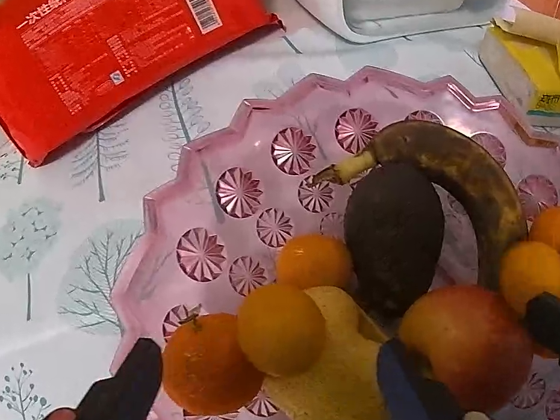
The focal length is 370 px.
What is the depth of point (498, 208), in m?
0.173
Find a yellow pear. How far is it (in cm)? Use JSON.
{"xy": [330, 384], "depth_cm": 13.8}
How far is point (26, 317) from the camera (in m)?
0.247
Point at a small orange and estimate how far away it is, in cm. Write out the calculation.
Location: (280, 328)
Edge pixels: (281, 284), (281, 376)
Size in the image = 376 - 284 = 92 px
Real size ≈ 3.3 cm
Depth = focal length * real size / size in the image = 370 * 3.3 / 92 = 13.3 cm
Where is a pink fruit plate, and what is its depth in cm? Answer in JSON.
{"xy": [207, 178], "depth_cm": 20.2}
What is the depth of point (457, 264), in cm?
21.4
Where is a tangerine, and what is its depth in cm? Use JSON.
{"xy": [207, 364], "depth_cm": 13.3}
